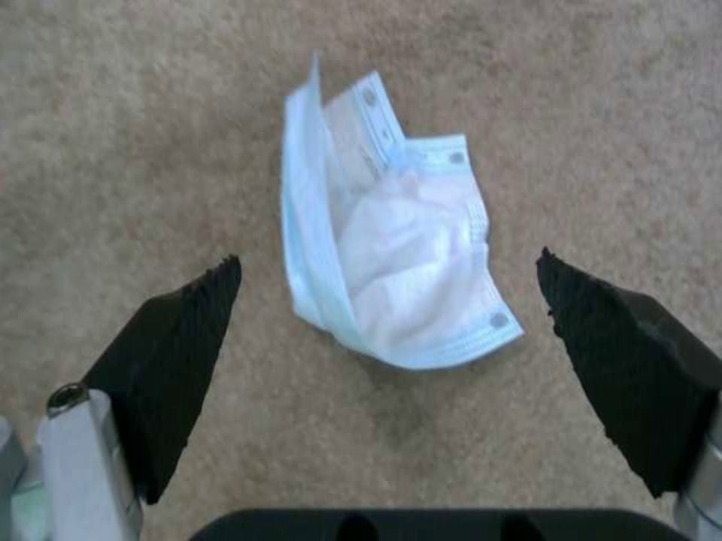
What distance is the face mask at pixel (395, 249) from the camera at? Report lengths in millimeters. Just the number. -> 147
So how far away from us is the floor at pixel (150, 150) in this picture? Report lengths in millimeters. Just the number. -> 191
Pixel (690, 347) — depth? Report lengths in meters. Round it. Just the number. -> 0.08
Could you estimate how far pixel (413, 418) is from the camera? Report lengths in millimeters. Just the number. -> 143
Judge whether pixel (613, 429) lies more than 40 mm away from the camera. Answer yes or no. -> yes
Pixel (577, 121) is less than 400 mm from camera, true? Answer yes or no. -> yes
